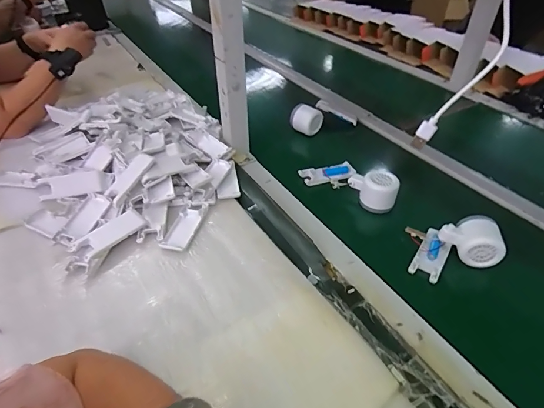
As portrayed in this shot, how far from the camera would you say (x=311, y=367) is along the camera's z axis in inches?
14.83

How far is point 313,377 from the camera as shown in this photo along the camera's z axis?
1.215 feet

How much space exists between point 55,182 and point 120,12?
222.2 cm

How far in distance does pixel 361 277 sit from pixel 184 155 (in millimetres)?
372

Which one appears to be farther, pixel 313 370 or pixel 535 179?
pixel 535 179

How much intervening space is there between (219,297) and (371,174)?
0.319 metres

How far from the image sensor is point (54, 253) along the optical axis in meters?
0.502

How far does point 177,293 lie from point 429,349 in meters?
0.315

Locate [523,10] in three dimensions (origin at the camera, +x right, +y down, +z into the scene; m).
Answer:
(1.001, -0.770, 1.419)

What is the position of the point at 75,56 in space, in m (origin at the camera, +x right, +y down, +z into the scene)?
(-0.422, -0.316, 0.765)

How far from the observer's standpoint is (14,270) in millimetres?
493

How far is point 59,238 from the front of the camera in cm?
51.2

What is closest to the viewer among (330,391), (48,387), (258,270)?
(48,387)

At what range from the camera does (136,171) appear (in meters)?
0.581

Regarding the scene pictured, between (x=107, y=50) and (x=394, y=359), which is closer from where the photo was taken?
(x=394, y=359)

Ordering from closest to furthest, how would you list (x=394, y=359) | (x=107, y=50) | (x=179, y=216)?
(x=394, y=359) → (x=179, y=216) → (x=107, y=50)

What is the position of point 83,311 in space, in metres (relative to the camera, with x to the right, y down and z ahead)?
(-0.232, 0.133, 0.439)

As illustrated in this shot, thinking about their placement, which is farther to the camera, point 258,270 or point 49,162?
point 49,162

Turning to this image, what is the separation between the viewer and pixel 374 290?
0.479 metres

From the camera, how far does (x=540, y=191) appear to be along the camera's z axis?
86.5cm

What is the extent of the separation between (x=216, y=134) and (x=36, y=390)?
1.881 feet

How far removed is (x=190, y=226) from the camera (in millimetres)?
558

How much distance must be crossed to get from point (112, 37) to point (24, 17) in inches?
10.93
